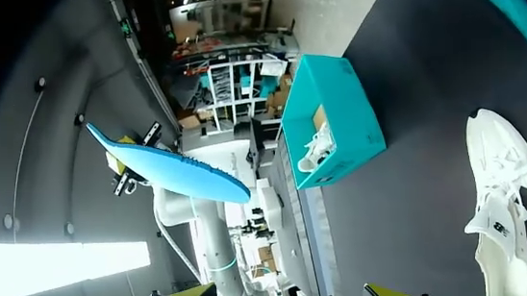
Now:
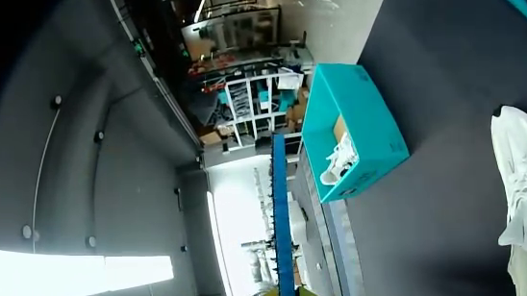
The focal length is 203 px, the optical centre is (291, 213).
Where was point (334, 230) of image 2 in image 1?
[309, 216]
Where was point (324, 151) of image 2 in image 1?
[303, 138]
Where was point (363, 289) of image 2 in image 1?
[337, 275]
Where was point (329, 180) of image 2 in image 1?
[306, 167]
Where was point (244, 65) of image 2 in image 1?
[229, 50]
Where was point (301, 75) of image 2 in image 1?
[285, 62]
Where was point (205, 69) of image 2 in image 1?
[189, 52]
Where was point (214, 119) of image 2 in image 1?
[195, 103]
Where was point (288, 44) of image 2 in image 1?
[275, 31]
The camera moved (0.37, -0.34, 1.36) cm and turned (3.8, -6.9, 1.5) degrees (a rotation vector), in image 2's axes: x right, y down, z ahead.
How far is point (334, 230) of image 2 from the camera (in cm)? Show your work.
In image 1: (309, 216)
Lens distortion: small
Without the rotation = (309, 216) rotated by (-3.8, 6.9, -1.5) degrees = (334, 229)
Parallax in y = 229 − 230 = -1 px, too small to triangulate
Depth ≈ 127.5 cm
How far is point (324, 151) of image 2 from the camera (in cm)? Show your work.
In image 1: (303, 138)
Lens distortion: small
Without the rotation = (303, 138) rotated by (-3.8, 6.9, -1.5) degrees = (325, 151)
Parallax in x = 325 − 324 = 1 px, too small to triangulate
Depth ≈ 76.0 cm
